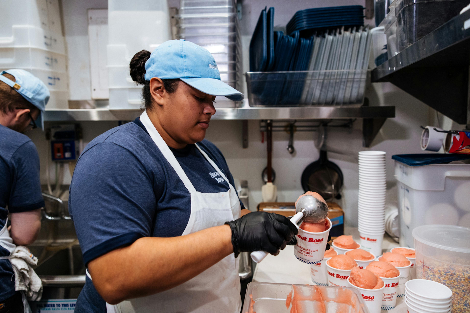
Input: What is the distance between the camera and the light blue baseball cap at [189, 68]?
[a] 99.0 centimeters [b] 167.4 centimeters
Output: a
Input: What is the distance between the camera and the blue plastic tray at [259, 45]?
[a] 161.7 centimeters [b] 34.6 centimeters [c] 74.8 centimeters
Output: a
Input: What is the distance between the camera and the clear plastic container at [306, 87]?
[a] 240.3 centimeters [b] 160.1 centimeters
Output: b
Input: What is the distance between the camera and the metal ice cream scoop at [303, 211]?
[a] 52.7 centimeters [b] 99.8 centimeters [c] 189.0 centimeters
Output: b
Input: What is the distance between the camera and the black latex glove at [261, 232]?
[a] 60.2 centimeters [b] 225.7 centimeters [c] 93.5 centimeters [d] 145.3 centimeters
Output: c
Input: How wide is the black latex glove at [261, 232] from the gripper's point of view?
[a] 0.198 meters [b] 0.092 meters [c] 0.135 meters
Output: b
